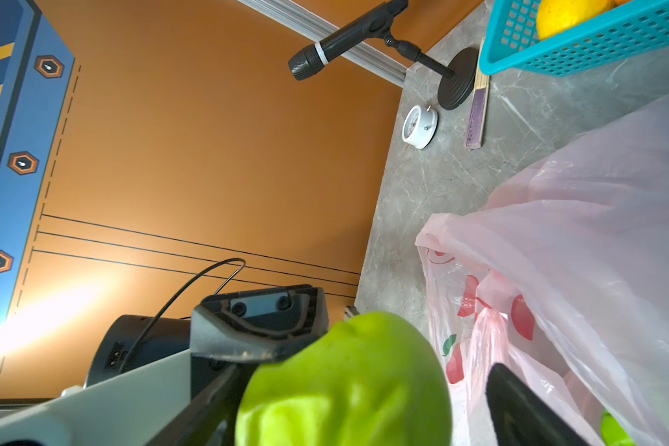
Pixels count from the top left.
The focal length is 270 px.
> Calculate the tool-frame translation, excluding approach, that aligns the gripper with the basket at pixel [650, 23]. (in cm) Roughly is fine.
25 right, then 13 up
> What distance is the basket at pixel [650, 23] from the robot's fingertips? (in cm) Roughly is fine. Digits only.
35
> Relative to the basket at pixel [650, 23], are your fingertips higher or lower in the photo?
lower
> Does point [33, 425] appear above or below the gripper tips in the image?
below
